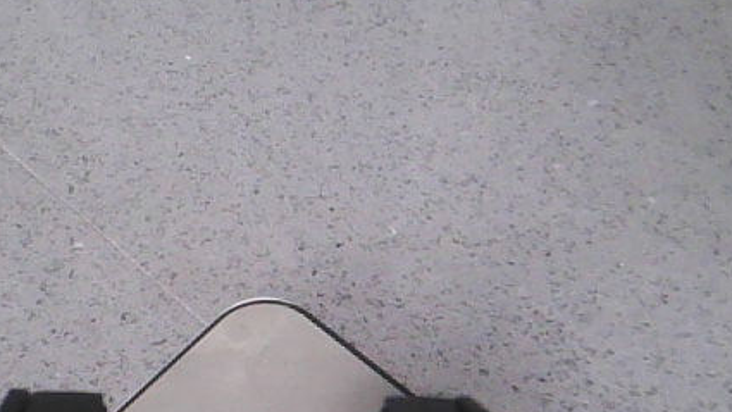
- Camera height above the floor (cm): 26.7
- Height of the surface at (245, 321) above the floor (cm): 3.9
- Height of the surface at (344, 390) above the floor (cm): 3.7
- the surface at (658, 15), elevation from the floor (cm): 0.0
